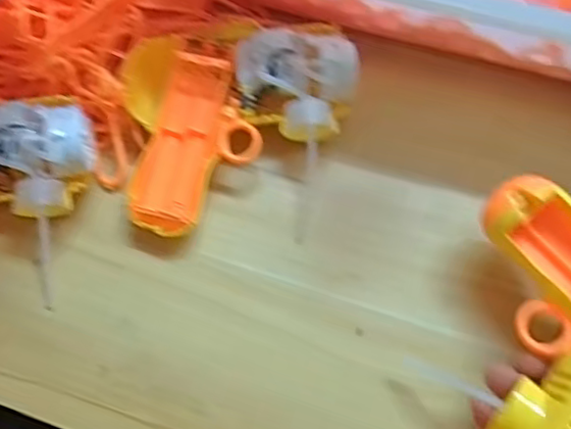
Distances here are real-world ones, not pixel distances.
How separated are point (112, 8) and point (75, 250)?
151 millimetres

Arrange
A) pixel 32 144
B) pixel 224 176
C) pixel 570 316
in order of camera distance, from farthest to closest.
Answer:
pixel 224 176 → pixel 32 144 → pixel 570 316

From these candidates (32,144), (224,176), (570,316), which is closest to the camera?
(570,316)

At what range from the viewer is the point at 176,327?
357mm

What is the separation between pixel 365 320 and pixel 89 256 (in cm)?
16.2

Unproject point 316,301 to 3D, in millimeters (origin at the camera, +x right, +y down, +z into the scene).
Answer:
(17, 49, 369)

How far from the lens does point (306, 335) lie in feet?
1.189

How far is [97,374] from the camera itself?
1.157 feet

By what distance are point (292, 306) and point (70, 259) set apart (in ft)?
0.430

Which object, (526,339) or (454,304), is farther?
(454,304)

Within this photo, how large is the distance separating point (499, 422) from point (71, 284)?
233 mm

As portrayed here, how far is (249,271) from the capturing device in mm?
372

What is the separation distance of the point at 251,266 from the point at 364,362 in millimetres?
81

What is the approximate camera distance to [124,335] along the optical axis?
14.01 inches

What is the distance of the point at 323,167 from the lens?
0.402 metres

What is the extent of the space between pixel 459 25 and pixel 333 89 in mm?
82

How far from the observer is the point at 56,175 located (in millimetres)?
360

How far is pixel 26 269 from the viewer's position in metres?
0.370

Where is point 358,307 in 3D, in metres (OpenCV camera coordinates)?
(0.040, 0.052, 0.368)

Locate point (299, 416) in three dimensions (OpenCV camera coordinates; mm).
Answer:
(7, 106, 349)

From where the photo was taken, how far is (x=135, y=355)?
352mm

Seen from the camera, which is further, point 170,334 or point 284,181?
point 284,181

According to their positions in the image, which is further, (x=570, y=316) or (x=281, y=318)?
(x=281, y=318)
